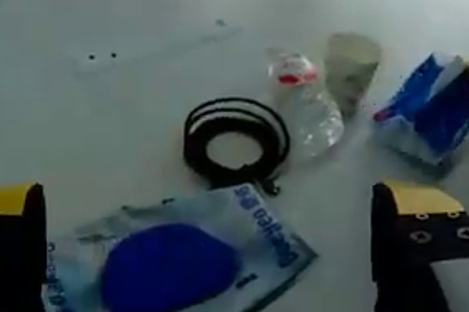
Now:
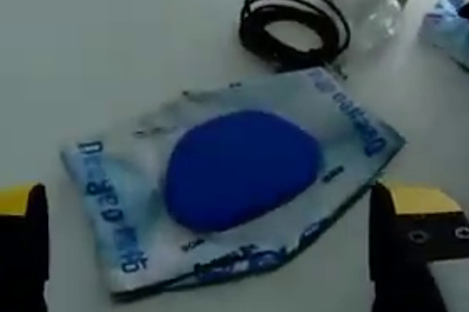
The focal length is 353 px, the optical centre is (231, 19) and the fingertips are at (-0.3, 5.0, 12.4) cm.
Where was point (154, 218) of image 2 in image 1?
[90, 305]
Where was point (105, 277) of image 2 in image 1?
out of view
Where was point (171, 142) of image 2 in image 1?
[109, 247]
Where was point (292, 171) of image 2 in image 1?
[209, 277]
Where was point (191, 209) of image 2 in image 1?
[121, 300]
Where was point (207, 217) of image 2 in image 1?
[134, 308]
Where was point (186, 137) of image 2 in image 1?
[121, 244]
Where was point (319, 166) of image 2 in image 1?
[235, 273]
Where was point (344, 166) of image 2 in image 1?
[257, 274]
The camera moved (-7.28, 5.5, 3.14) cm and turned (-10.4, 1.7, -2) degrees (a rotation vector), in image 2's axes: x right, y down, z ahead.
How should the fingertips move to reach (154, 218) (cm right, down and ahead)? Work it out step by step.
Match in image 1: (90, 305)
Lens distortion: too large to triangulate
Depth by eye ≈ 19.3 cm
Right of the camera ≈ -4.8 cm
Down from the camera ≈ 12.5 cm
From the fingertips = (right, down, depth) - fingertips = (-4.8, 12.5, 19.3) - (-0.3, 5.0, 12.4) = (-4.5, 7.5, 6.9) cm
Between the fingers? no
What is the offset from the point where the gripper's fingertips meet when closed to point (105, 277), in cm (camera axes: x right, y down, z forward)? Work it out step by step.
Match in image 1: out of view, so can't triangulate
Depth by eye ≈ 16.3 cm
Right of the camera ≈ -7.7 cm
Down from the camera ≈ 15.8 cm
From the fingertips = (right, down, depth) - fingertips = (-7.7, 15.8, 16.3) - (-0.3, 5.0, 12.4) = (-7.4, 10.8, 3.9) cm
Between the fingers? no
